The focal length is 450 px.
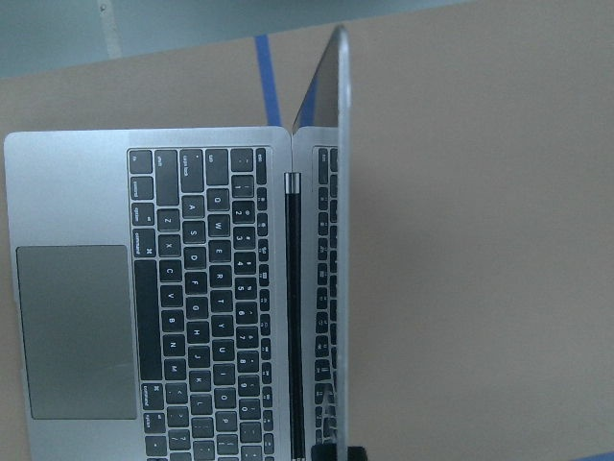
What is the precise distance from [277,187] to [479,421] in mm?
269

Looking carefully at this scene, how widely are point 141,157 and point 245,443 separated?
22.1cm

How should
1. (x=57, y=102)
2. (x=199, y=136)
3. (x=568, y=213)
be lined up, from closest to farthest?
(x=199, y=136)
(x=57, y=102)
(x=568, y=213)

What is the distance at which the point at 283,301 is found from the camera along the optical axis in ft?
1.04

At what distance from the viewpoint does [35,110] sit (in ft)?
1.12

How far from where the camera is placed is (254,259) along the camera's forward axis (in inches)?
12.40

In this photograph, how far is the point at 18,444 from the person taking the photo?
0.35 meters

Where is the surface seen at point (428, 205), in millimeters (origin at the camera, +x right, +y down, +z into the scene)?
(99, -22, 363)

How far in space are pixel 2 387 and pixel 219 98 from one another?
28.4 cm

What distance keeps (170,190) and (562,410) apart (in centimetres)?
37.5

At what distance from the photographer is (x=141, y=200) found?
310 mm

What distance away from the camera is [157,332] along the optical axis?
322 mm

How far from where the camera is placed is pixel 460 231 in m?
0.37

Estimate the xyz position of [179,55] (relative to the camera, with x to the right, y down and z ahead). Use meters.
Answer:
(-0.098, -0.137, 0.345)

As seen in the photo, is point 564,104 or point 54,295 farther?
point 564,104

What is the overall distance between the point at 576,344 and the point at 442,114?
22.7 centimetres

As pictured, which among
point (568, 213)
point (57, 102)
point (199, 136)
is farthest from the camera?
point (568, 213)

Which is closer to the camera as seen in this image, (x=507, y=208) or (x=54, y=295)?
(x=54, y=295)

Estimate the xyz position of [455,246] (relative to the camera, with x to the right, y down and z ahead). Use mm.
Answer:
(122, 11, 367)

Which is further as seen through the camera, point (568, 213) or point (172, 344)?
point (568, 213)

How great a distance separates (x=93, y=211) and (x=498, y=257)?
31.6 cm

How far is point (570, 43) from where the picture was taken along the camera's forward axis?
1.161 feet

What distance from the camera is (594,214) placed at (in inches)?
14.48
